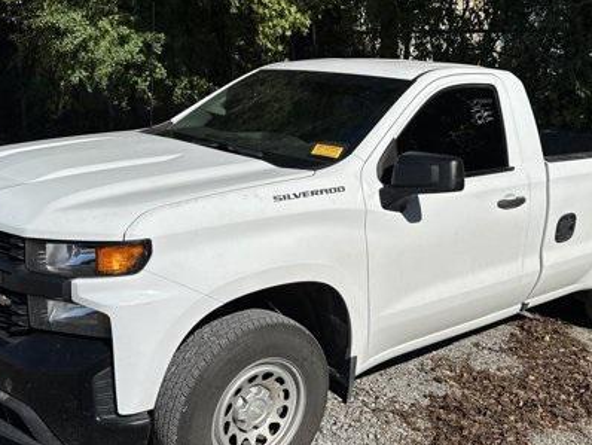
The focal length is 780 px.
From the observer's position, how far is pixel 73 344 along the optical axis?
281cm

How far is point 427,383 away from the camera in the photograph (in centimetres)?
441

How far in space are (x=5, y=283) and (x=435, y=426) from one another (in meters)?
2.19

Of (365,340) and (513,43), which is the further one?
(513,43)

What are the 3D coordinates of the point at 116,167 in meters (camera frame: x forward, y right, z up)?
(3.44, -0.78, 0.24)

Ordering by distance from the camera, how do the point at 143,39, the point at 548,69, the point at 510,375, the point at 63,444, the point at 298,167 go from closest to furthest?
the point at 63,444 < the point at 298,167 < the point at 510,375 < the point at 548,69 < the point at 143,39

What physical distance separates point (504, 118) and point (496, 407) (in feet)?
5.09

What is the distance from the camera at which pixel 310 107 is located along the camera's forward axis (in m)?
4.00

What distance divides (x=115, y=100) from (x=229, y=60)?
160cm

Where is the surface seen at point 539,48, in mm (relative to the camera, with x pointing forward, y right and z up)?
(7185, 2274, 1627)

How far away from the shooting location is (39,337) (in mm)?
2886

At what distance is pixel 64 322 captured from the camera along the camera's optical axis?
2811 millimetres

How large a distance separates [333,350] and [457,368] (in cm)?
135

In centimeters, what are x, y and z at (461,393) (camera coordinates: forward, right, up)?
(430, 92, -95)

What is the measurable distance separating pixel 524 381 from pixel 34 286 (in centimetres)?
289

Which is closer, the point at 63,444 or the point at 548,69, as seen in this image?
the point at 63,444

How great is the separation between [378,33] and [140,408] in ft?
22.5

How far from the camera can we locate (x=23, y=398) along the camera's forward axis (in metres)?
2.86

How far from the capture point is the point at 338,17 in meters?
9.01

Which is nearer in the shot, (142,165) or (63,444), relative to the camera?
(63,444)

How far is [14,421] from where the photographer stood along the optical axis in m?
2.99

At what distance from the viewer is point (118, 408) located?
111 inches

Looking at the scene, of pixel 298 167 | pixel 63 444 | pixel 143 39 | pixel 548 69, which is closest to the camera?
pixel 63 444
